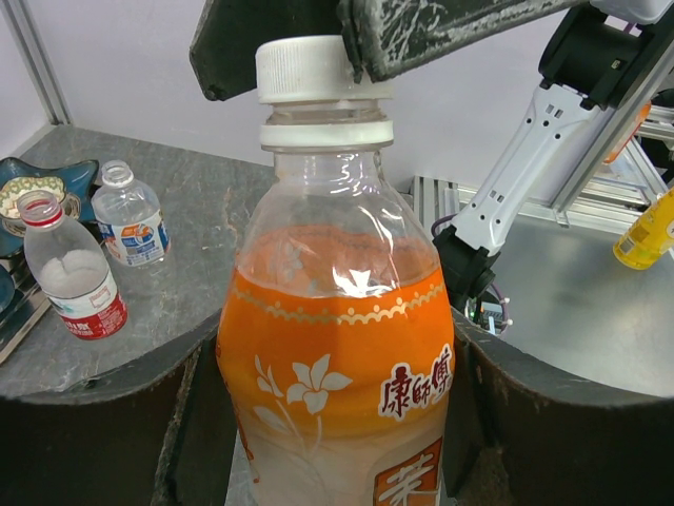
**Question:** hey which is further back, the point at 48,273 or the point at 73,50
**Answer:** Of the point at 48,273 and the point at 73,50, the more distant from the viewpoint is the point at 73,50.

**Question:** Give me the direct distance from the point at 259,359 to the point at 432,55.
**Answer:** The real-world distance between the point at 259,359 and the point at 432,55 is approximately 0.07m.

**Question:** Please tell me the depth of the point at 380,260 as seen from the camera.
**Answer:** The distance from the camera to the point at 380,260 is 0.09m.

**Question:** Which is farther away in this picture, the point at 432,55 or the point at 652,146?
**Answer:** Depth comparison of the point at 432,55 and the point at 652,146: the farther is the point at 652,146.

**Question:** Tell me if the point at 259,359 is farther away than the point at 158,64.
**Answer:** no

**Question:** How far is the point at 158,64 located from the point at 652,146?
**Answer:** The segment joining the point at 158,64 and the point at 652,146 has a length of 1.23m.

